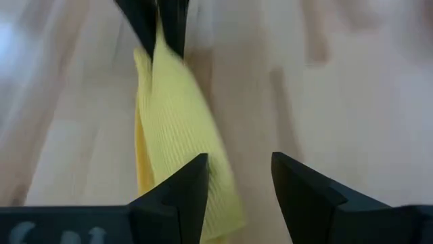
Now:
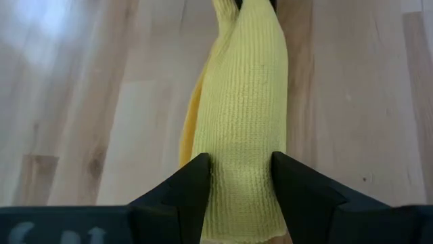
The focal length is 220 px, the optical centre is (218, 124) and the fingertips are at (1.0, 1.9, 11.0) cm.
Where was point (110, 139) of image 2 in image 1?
[33, 177]
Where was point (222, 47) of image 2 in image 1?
[146, 93]
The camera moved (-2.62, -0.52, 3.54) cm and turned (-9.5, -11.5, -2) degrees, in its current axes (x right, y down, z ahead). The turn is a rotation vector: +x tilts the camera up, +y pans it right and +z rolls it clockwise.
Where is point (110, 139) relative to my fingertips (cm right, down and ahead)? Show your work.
Same point in image 1: (33, 177)
Lens distortion: small
Without the rotation = (33, 177) rotated by (9.5, 11.5, 2) degrees = (100, 130)
Parallax in x = 100 - 110 = -10 px
Pixels from centre = 100 - 218 = -118 px
Depth = (focal length · move right - pixels from centre · move ahead) / parallax = (220 · (-2.62) - (-118) · 3.54) / (-10) = (-576.4 - (-417.72)) / (-10) = -158.68 / (-10) = 15.9 cm
Right of the camera = (x - centre x) · depth / focal length = (110 - 218) · 15.9 / 220 = -7.8 cm
Down from the camera = (y - centre y) · depth / focal length = (139 - 124) · 15.9 / 220 = 1.1 cm
Offset = (right, down, depth) - fingertips = (-7.8, 1.1, 15.9) - (1.0, 1.9, 11.0) = (-8.8, -0.8, 4.9) cm
Between the fingers? no
